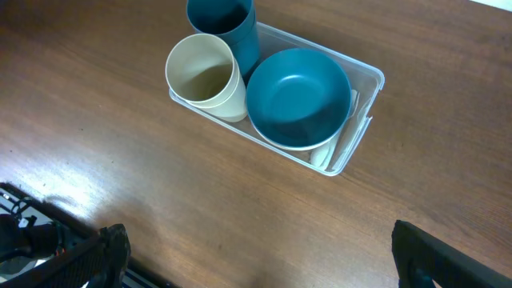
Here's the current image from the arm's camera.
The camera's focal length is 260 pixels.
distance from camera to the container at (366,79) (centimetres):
41.9
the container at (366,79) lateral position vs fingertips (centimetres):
right 18.1
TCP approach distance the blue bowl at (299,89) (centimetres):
41.4
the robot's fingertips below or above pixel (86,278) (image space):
above
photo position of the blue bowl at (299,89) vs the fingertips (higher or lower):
higher
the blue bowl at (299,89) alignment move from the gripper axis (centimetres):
right 8.3, down 3.9
